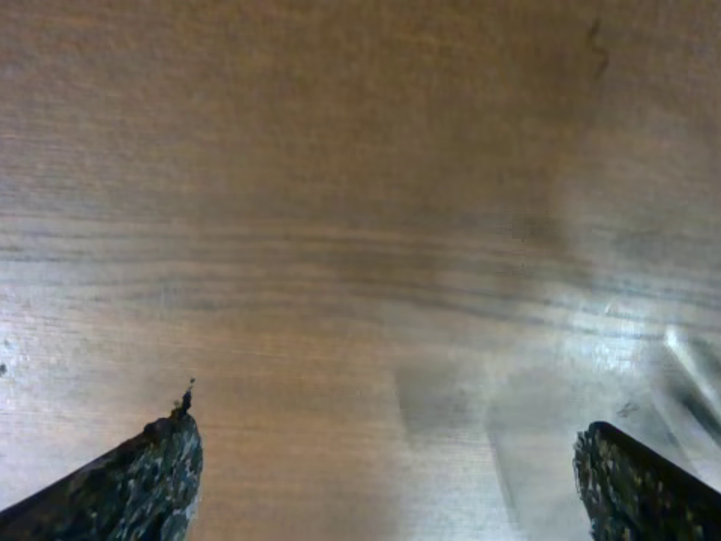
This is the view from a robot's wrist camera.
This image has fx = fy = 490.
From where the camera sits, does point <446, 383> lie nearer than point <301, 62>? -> no
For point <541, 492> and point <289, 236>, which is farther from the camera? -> point <541, 492>
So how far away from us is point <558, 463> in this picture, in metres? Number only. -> 0.239
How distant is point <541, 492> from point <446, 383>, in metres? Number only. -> 0.093
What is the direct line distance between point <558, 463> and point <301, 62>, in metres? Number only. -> 0.219
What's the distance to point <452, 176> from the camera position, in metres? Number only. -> 0.174
